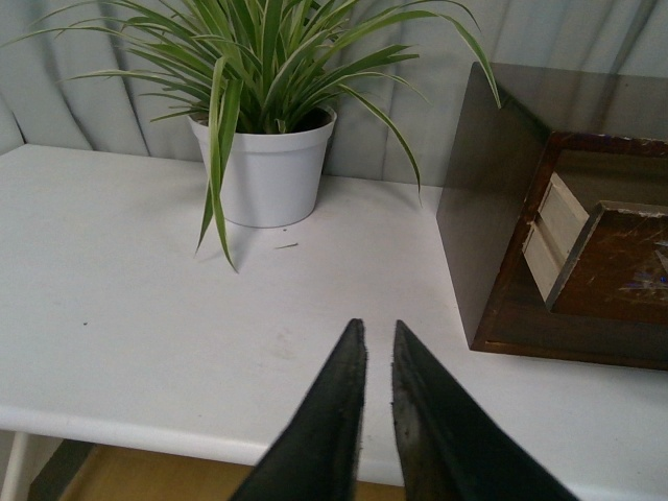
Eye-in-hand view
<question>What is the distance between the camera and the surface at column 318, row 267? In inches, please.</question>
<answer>I'd say 20.0 in.</answer>
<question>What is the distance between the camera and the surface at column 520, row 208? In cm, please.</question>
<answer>I'd estimate 31.7 cm.</answer>
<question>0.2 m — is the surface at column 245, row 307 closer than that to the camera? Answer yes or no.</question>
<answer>no</answer>
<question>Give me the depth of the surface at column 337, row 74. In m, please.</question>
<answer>Estimated at 0.514 m.</answer>
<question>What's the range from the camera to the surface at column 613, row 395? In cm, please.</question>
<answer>Roughly 36.2 cm.</answer>
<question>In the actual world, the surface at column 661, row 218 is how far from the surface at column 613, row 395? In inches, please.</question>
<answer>Approximately 8.2 in.</answer>
